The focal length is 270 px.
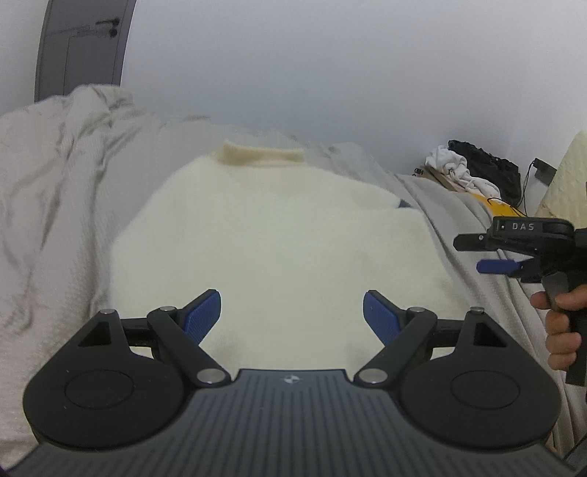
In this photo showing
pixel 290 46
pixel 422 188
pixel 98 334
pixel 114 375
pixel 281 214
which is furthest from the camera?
pixel 290 46

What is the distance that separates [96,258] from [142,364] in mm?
256

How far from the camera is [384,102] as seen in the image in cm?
105.1

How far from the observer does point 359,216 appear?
41.2cm

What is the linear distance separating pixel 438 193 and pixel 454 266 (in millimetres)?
299

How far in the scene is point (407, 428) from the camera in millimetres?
43

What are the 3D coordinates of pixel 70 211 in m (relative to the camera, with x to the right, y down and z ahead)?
(-0.289, -0.033, 0.262)

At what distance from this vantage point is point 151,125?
60.0 cm

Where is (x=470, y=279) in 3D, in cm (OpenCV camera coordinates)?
(30.8, 7.5, 40.8)

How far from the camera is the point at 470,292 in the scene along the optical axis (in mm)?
386

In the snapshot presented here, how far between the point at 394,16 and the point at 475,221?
943 mm

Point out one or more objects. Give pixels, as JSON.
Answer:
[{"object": "cream turtleneck sweater", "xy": [279, 235]}]

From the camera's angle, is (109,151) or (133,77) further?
(133,77)

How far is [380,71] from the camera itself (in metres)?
0.979

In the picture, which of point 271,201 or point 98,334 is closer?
point 98,334

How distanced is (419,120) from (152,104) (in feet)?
4.286

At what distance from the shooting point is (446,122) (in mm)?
1048

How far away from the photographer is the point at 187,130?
0.623m
